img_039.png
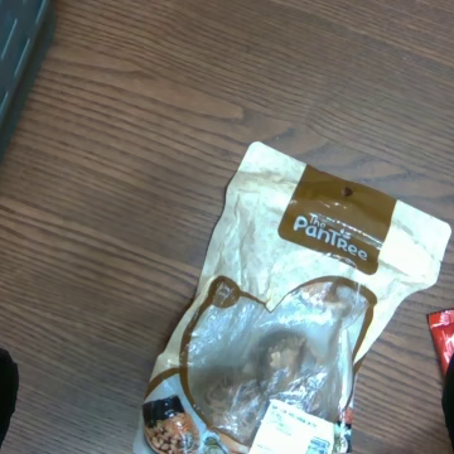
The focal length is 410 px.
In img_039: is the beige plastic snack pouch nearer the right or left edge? right
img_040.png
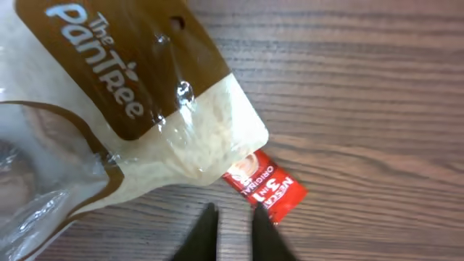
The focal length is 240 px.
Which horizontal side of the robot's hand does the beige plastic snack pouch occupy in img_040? left
